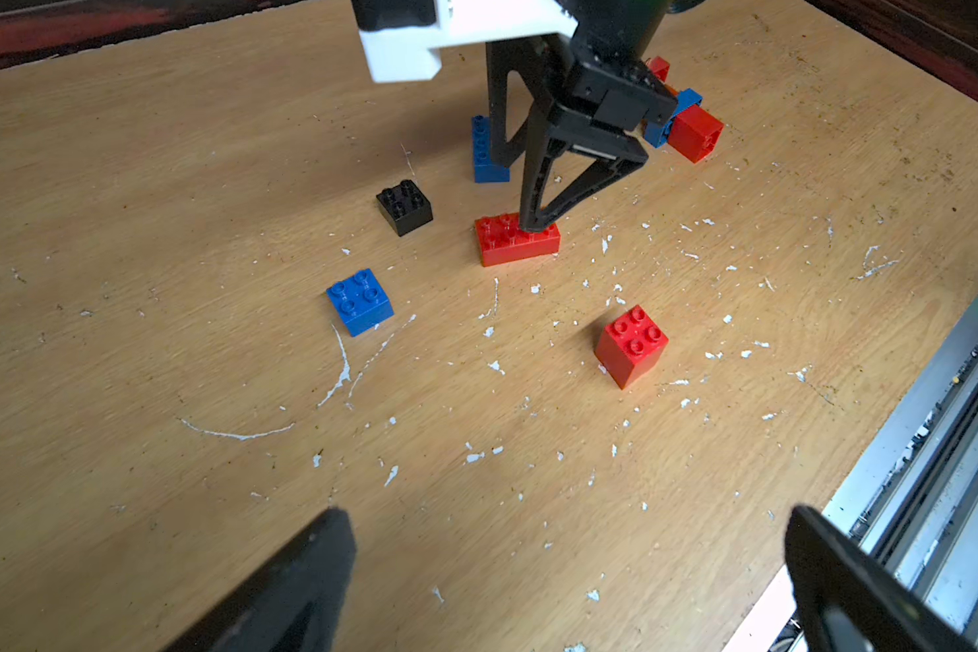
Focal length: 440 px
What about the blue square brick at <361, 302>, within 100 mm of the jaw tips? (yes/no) no
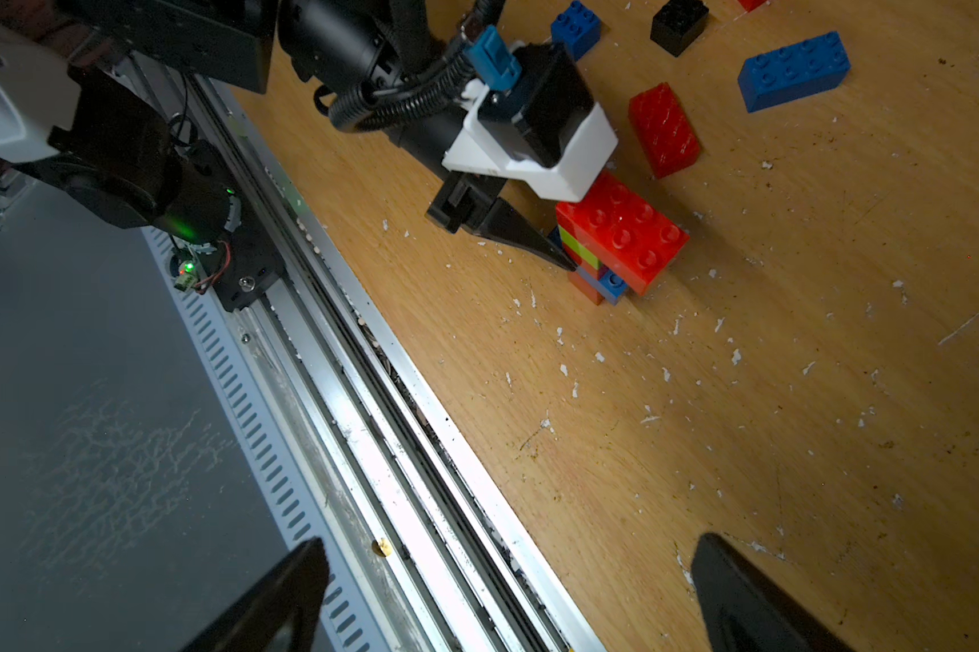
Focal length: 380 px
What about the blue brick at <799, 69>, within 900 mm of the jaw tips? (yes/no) yes
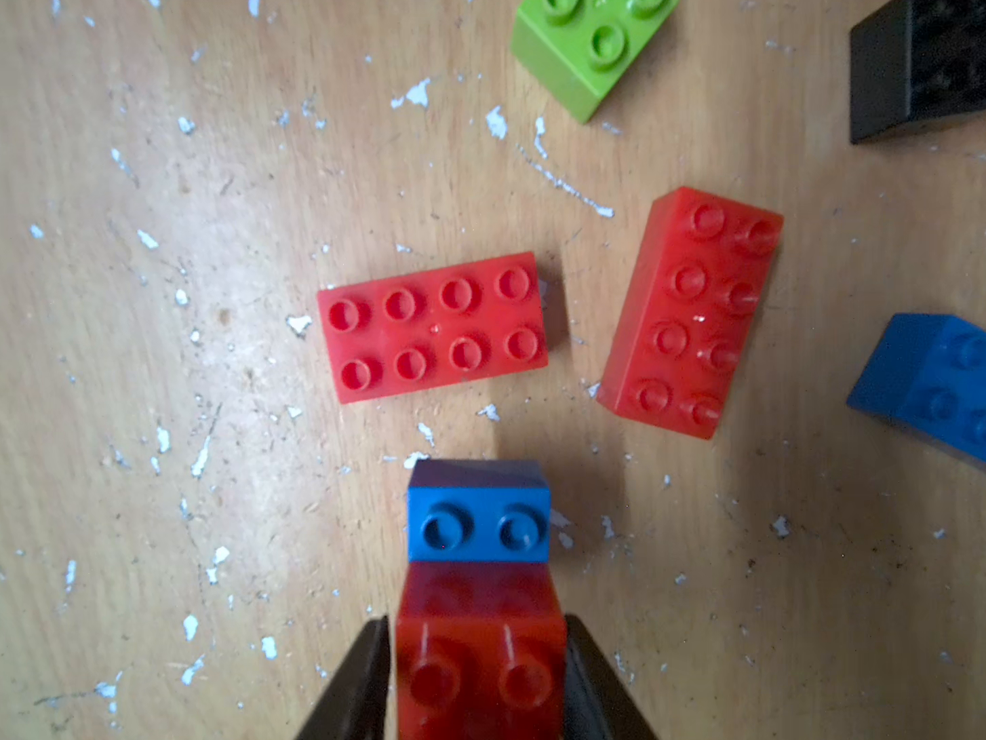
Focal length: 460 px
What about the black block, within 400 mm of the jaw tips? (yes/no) yes
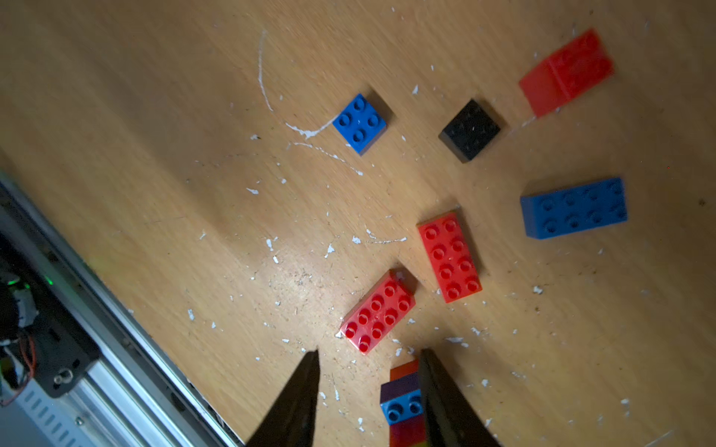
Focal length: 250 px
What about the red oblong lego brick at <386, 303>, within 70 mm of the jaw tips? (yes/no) no
